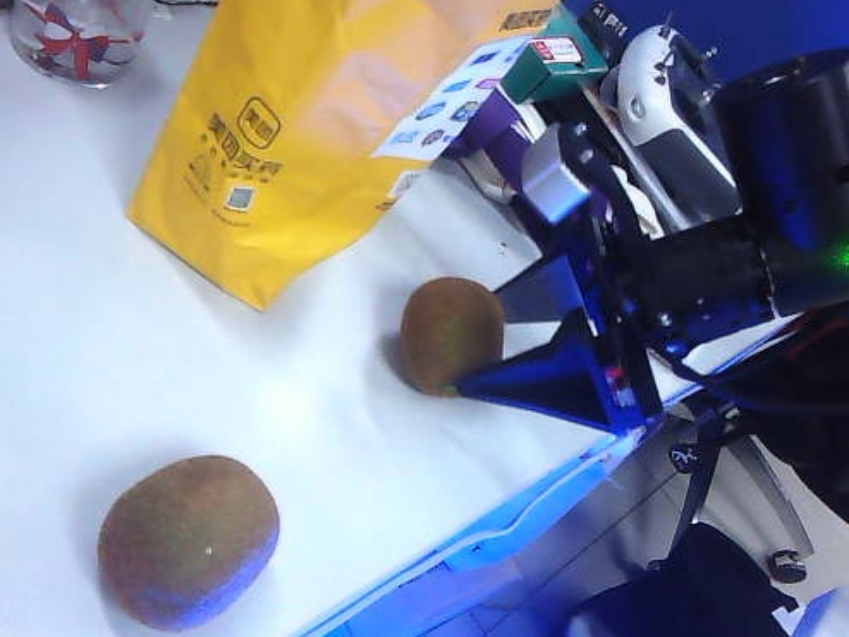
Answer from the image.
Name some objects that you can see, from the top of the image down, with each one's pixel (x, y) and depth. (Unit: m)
- green box: [554, 64]; 0.581 m
- white game controller: [662, 90]; 0.638 m

